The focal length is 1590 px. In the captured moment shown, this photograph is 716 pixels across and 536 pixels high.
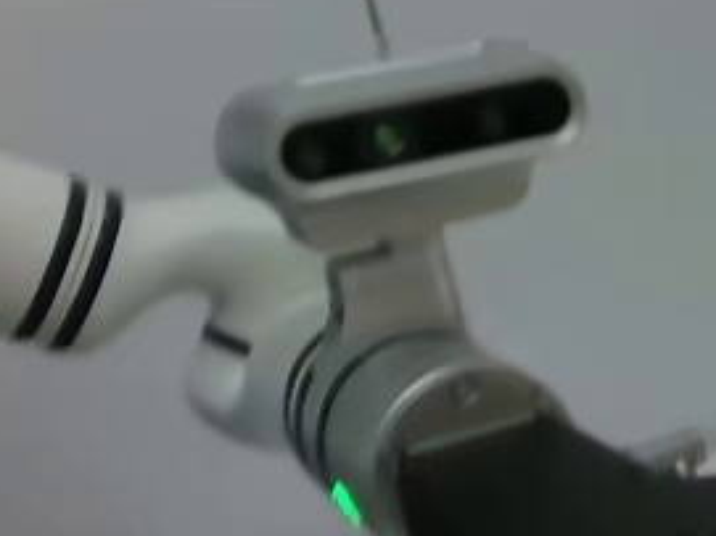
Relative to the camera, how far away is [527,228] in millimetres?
908

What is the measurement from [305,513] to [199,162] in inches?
8.03

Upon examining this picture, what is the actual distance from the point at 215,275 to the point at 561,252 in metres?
0.36

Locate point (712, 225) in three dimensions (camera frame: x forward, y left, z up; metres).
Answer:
(0.914, -0.205, 0.024)

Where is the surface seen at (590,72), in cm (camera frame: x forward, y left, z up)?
(89.8, -13.1, 11.1)

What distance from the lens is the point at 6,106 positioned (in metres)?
0.86

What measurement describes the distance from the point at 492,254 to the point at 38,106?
0.26 m

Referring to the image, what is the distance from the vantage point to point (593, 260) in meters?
0.91

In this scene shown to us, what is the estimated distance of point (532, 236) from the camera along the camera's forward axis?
2.981 feet

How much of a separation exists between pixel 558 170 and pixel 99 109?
0.25 m

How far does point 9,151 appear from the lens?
0.87 metres

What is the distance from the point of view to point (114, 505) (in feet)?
2.95

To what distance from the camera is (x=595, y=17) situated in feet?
2.93

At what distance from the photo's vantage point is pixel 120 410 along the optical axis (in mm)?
894

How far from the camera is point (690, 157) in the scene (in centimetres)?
90.8

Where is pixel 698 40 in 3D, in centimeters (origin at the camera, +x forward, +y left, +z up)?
(90.0, -19.5, 13.1)
